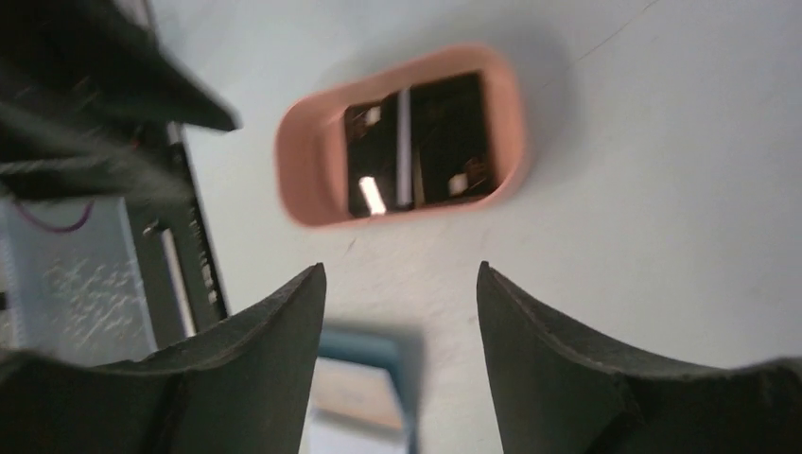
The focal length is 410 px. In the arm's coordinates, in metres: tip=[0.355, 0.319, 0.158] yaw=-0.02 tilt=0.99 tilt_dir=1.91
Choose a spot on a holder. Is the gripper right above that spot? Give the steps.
Holder: pixel (363, 387)
Where the gripper would land: (501, 254)
Offset right in the image ~ -0.098 m
Offset up in the image ~ -0.103 m
Image right, in the arm's axes = (cos(yaw), sin(yaw)) = (cos(-0.02), sin(-0.02)) = (1.000, -0.020)
Image up, in the arm's axes = (-sin(yaw), cos(yaw)) = (0.020, 1.000)
Move = offset right * image right + offset up * image up = -0.098 * (1.000, -0.020) + (-0.103) * (0.020, 1.000) = (-0.100, -0.101) m
New position = tip + move = (0.355, 0.319) + (-0.100, -0.101) = (0.255, 0.218) m
Distance to move = sqrt((-0.100)**2 + (-0.101)**2) = 0.142 m
Lined up (within 0.02 m)? 0.142 >= 0.02, so no
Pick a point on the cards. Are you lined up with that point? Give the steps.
Cards: pixel (426, 143)
Where the gripper would land: (501, 254)
Offset right in the image ~ -0.051 m
Offset up in the image ~ 0.078 m
Image right, in the arm's axes = (cos(yaw), sin(yaw)) = (cos(-0.02), sin(-0.02)) = (1.000, -0.020)
Image up, in the arm's axes = (-sin(yaw), cos(yaw)) = (0.020, 1.000)
Move = offset right * image right + offset up * image up = -0.051 * (1.000, -0.020) + 0.078 * (0.020, 1.000) = (-0.049, 0.079) m
New position = tip + move = (0.355, 0.319) + (-0.049, 0.079) = (0.306, 0.398) m
Distance to move = sqrt((-0.049)**2 + 0.079**2) = 0.093 m
Lined up (within 0.02 m)? 0.093 >= 0.02, so no
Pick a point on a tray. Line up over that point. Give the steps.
Tray: pixel (302, 180)
Where the gripper would land: (501, 254)
Offset right in the image ~ -0.157 m
Offset up in the image ~ 0.056 m
Image right, in the arm's axes = (cos(yaw), sin(yaw)) = (cos(-0.02), sin(-0.02)) = (1.000, -0.020)
Image up, in the arm's axes = (-sin(yaw), cos(yaw)) = (0.020, 1.000)
Move = offset right * image right + offset up * image up = -0.157 * (1.000, -0.020) + 0.056 * (0.020, 1.000) = (-0.156, 0.059) m
New position = tip + move = (0.355, 0.319) + (-0.156, 0.059) = (0.199, 0.378) m
Distance to move = sqrt((-0.156)**2 + 0.059**2) = 0.167 m
Lined up already (within 0.02 m)? 0.167 >= 0.02, so no
